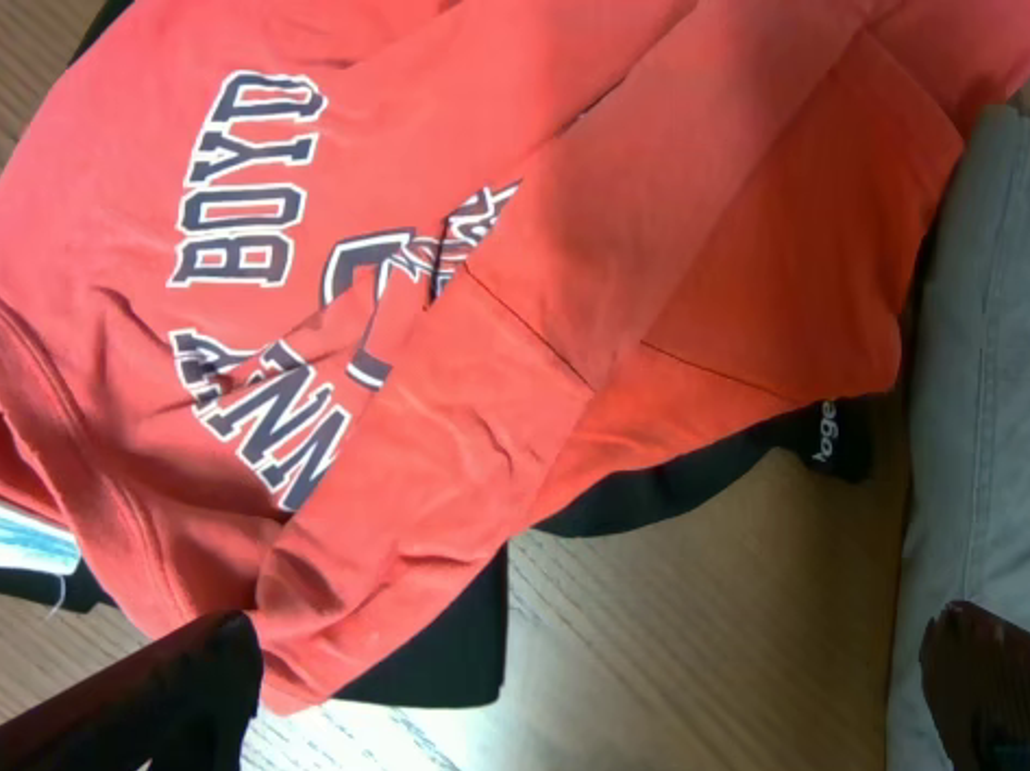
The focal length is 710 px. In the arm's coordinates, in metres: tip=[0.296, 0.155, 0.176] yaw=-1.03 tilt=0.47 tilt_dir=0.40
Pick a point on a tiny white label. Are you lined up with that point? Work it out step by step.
Tiny white label: at (14, 543)
Spot straight below the gripper: (559, 489)
Gap right in the picture ≈ -0.189 m
Gap up in the picture ≈ -0.019 m
Picture right, in the arm's axes = (cos(yaw), sin(yaw)) = (cos(-1.03), sin(-1.03)) = (0.515, -0.857)
Picture up, in the arm's axes = (-sin(yaw), cos(yaw)) = (0.857, 0.515)
Move = gap right × picture right + gap up × picture up = -0.189 × (0.515, -0.857) + (-0.019) × (0.857, 0.515) = (-0.114, 0.152) m
Target = tip + move = (0.296, 0.155) + (-0.114, 0.152) = (0.182, 0.307) m
Distance to move = √((-0.114)² + 0.152²) = 0.190 m
Lined up (within 0.02 m)? 0.190 ≥ 0.02, so no
